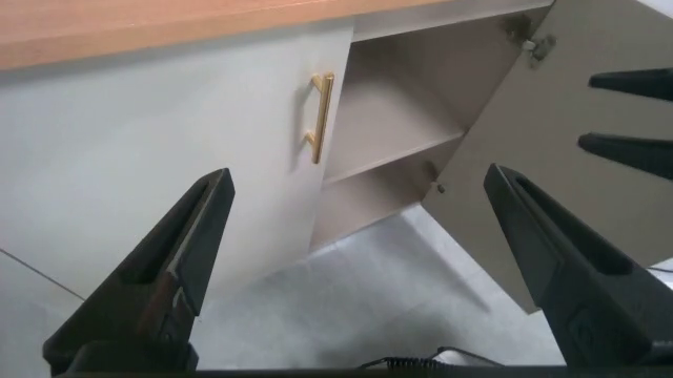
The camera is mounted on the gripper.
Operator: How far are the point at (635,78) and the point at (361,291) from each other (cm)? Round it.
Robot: 76
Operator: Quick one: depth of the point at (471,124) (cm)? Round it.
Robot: 79
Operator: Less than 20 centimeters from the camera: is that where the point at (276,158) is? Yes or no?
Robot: No
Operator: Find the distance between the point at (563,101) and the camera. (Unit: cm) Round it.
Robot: 60
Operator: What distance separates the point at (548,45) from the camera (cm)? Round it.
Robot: 58
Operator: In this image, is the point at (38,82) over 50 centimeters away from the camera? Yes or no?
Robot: No
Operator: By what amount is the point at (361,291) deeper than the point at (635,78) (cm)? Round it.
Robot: 62
